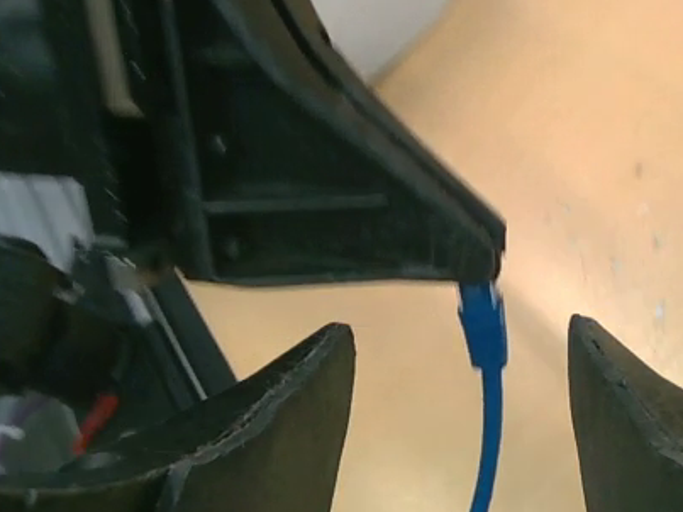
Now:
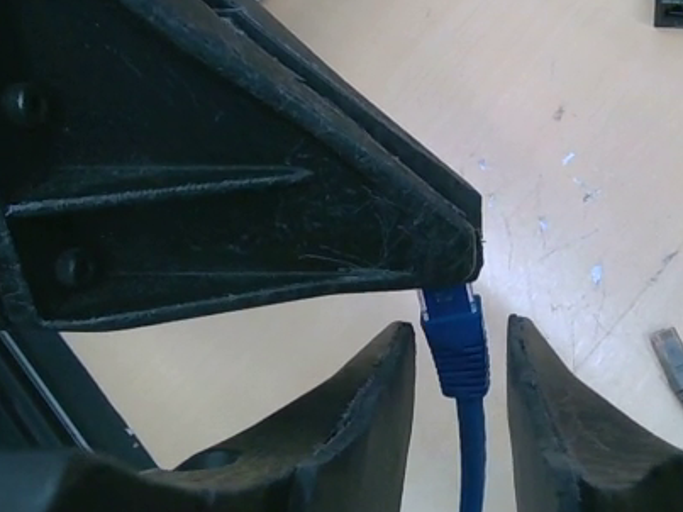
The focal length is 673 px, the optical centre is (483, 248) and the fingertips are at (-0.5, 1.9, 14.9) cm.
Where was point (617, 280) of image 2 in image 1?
[676, 319]
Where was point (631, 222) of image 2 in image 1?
out of view
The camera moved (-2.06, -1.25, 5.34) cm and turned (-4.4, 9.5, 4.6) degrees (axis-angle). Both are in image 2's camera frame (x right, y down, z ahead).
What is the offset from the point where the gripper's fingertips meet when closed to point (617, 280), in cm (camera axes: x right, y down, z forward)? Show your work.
Match in image 1: (676, 319)
Lens distortion: small
Without the rotation = (676, 319) rotated by (4.4, -9.5, -4.6) degrees = (562, 255)
Disparity in x = 562 − 617 = -55 px
Pixels from centre = 562 − 483 = 79 px
Depth = (focal length × move right − pixels from centre × move ahead) ÷ disparity = (673 × (-2.06) − 79 × 5.34) ÷ (-55) = (-1386.38 − 421.86) ÷ (-55) = -1808.24 ÷ (-55) = 32.9 cm
Right of the camera = (x − centre x) × depth ÷ focal length = (617 − 483) × 32.9 ÷ 673 = 6.6 cm
Down from the camera = (y − centre y) × depth ÷ focal length = (280 − 248) × 32.9 ÷ 673 = 1.6 cm
Offset = (right, down, depth) − fingertips = (6.6, 1.6, 32.9) − (-0.5, 1.9, 14.9) = (7.1, -0.3, 18.0) cm
Would closing now pinch that exact spot? no
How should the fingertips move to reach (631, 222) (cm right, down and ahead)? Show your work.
Match in image 1: out of view, so can't triangulate
Estimated depth ≈ 34.3 cm
Right of the camera = (x − centre x) × depth ÷ focal length = (631 − 483) × 34.3 ÷ 673 = 7.5 cm
Down from the camera = (y − centre y) × depth ÷ focal length = (222 − 248) × 34.3 ÷ 673 = -1.3 cm
Offset = (right, down, depth) − fingertips = (7.5, -1.3, 34.3) − (-0.5, 1.9, 14.9) = (8.0, -3.2, 19.4) cm
Would closing now pinch that exact spot? no
